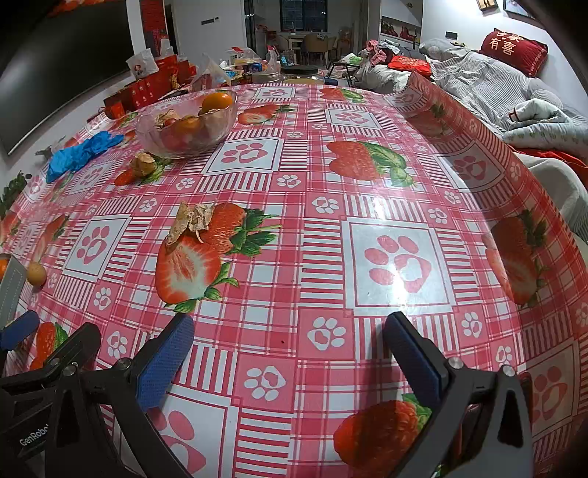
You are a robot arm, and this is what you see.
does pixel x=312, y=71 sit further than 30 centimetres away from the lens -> Yes
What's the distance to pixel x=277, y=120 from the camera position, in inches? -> 10.4 inches
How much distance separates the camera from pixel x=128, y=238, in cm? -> 15.3 centimetres
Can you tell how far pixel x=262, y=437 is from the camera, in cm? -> 7.9 centimetres
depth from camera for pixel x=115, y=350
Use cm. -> 10.0 centimetres
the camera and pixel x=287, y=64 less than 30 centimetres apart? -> No
